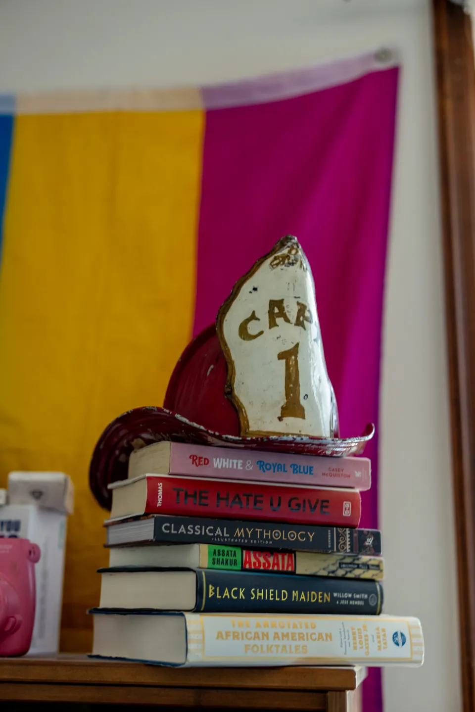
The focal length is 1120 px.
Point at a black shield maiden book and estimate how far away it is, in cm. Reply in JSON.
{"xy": [233, 592], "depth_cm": 105.7}
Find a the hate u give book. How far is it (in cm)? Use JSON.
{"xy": [235, 499], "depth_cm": 110.8}
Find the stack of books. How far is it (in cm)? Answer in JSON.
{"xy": [245, 564], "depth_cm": 108.4}
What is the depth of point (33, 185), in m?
1.591
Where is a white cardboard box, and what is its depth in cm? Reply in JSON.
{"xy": [42, 490], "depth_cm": 130.1}
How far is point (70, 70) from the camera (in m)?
1.667
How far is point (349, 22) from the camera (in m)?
1.630
